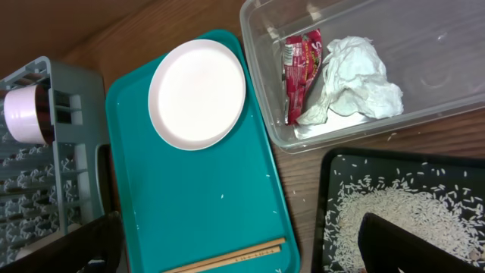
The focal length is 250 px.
Q1. aim check on the round pale plate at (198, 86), tolerance 4 centimetres
Return JSON.
A1. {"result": false}

Q2. aim check on the red wrapper, tolerance 4 centimetres
Return JSON.
A2. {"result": false}

Q3. Along the approach direction, how far must the gripper still advance to reach the round pale plate? (in cm) Return JSON.
A3. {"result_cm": 35.0}

Q4. Question for the scene: gripper goes 40 centimetres ahead in its facing direction — is the white tissue still beyond it? Return JSON.
A4. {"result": false}

